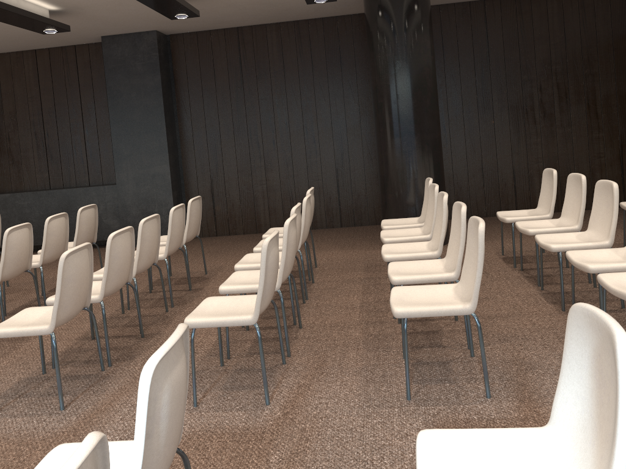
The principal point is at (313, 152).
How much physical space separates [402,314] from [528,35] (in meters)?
6.04

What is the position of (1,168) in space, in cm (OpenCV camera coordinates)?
(-497, 26, 854)

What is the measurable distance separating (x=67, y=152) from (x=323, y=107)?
4089mm

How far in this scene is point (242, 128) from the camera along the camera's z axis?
8141 millimetres

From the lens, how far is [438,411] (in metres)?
2.70

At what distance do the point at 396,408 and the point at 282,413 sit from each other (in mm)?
596

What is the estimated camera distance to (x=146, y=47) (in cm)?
782

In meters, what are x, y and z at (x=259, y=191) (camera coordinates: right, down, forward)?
(-0.81, 0.60, 8.16)

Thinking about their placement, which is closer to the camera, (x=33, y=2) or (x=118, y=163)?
(x=33, y=2)

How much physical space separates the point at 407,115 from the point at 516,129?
8.06ft

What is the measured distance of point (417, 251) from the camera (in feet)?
13.8

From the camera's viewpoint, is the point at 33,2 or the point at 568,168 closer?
the point at 33,2

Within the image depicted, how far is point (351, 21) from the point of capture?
791cm

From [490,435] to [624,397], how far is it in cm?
53

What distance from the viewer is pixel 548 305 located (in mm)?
4061

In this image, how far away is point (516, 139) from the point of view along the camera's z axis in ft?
25.5

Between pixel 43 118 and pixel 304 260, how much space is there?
16.5 feet

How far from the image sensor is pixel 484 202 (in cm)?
784

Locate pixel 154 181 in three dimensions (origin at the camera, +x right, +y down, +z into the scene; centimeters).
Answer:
(-234, 43, 790)

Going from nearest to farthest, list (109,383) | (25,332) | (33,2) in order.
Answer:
(25,332)
(109,383)
(33,2)

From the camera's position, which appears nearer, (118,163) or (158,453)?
(158,453)

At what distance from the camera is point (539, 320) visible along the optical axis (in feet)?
12.4

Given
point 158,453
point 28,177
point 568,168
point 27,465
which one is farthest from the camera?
point 28,177
